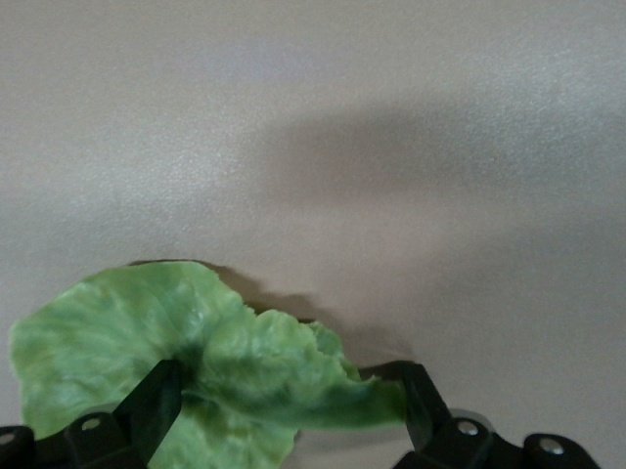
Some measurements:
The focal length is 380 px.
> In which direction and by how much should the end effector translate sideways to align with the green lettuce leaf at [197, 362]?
1.3 in to the left
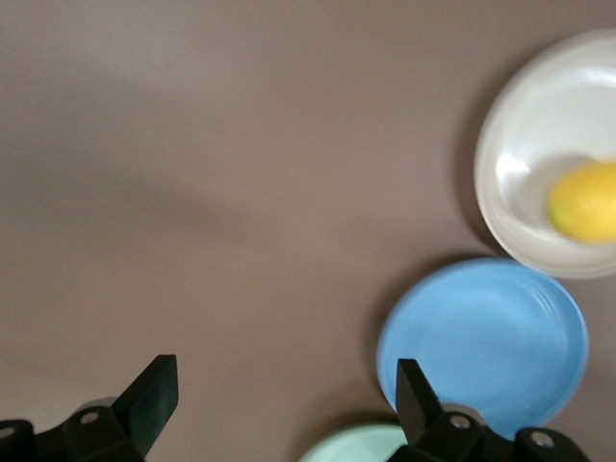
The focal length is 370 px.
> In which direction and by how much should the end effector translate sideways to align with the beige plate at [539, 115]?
7.8 in to the right
